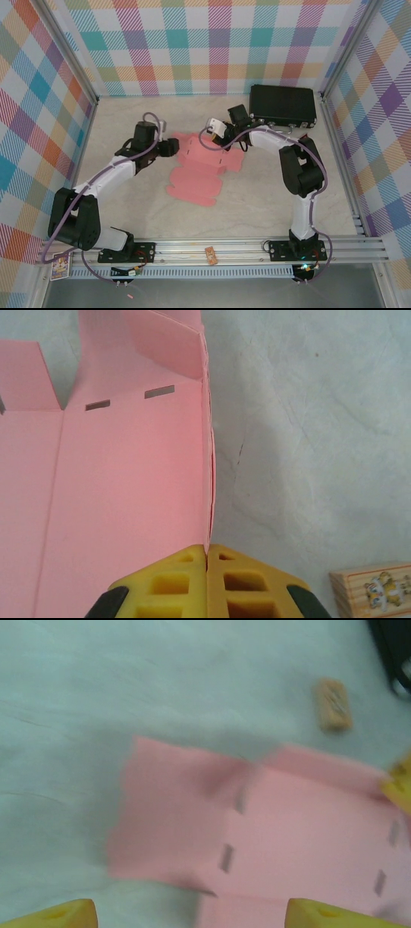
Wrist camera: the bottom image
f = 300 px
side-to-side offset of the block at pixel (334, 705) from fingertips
Right: 15.8cm.
